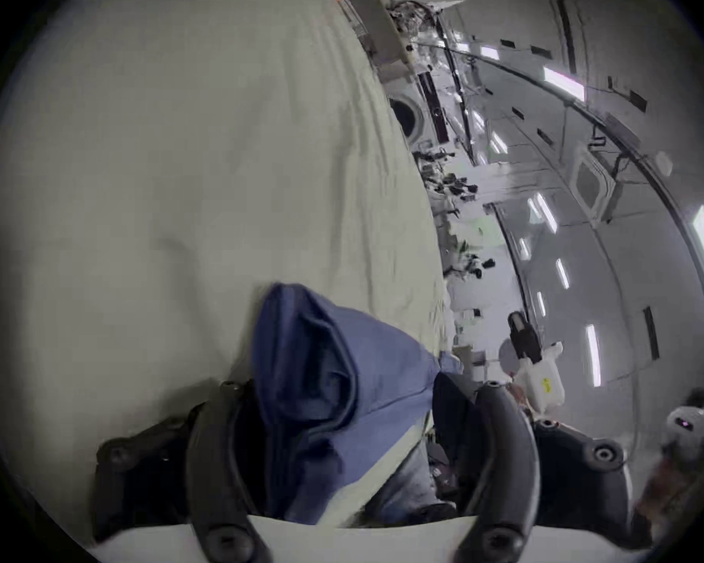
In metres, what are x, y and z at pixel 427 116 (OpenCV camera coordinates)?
(0.499, -1.101, 1.154)

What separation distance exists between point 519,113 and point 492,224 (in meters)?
5.375

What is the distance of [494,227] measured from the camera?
4.853 m

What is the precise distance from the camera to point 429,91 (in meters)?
0.994

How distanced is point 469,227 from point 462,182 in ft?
4.171

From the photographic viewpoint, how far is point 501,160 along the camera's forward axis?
5380 mm

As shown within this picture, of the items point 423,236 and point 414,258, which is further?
point 423,236

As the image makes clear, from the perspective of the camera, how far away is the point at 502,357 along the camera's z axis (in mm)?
3137

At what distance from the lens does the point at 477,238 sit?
4.907 m

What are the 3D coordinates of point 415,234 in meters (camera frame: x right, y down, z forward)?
(0.164, -0.121, 0.547)

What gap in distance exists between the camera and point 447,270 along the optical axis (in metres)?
4.362

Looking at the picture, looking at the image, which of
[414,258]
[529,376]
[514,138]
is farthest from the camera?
[514,138]

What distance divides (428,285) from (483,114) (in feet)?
30.335

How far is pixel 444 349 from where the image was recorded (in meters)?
0.754

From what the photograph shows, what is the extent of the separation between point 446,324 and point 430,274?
0.265 meters

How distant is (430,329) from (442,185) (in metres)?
4.749

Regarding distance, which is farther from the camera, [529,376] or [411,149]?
[411,149]

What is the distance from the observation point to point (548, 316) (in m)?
5.297

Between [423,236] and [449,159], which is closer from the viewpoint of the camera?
[423,236]

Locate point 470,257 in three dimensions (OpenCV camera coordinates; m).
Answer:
(2.483, -0.501, 4.204)

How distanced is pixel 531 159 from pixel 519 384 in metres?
8.203

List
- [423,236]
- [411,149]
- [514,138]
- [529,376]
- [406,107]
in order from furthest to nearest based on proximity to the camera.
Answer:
[514,138] → [411,149] → [406,107] → [423,236] → [529,376]

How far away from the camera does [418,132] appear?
4.210ft
